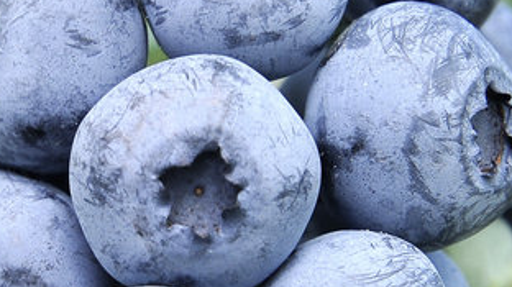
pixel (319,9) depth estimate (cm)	11.0
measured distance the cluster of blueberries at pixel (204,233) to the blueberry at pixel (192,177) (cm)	0.4
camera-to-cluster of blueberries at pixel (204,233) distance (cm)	10.4
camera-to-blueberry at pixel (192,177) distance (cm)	10.5
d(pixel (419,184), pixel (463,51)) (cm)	1.0
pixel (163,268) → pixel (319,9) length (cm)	2.1
